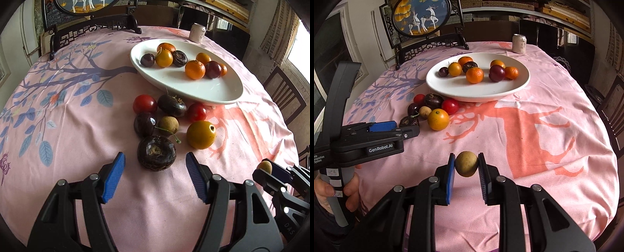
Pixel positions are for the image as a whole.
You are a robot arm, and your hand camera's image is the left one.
(1) How far from the camera would you say the dark wrinkled fruit at pixel [156, 153] is? Answer in a sentence.
Solution: The z-distance from the camera to the dark wrinkled fruit at pixel [156, 153] is 11.8 cm.
(2) What's the distance to the yellow-orange fruit at pixel [201, 134] from the camera position? Answer in a sentence.
Solution: In this image, the depth of the yellow-orange fruit at pixel [201, 134] is roughly 12.5 cm.
(3) Distance of the small tan fruit at pixel [167, 124] relative to the yellow-orange fruit at pixel [201, 134]? Answer in a sentence.
Solution: The yellow-orange fruit at pixel [201, 134] and the small tan fruit at pixel [167, 124] sit about 4.0 cm from each other.
(4) Give the depth of the surface at [193, 216] relative to the camera. Answer in a sentence.
Solution: The surface at [193, 216] lies at roughly 9.7 cm from the camera.
(5) What depth would a depth sensor at the camera report for the small tan fruit at pixel [167, 124]? Answer in a sentence.
Solution: Relative to the camera, the small tan fruit at pixel [167, 124] sits at a depth of 13.8 cm.
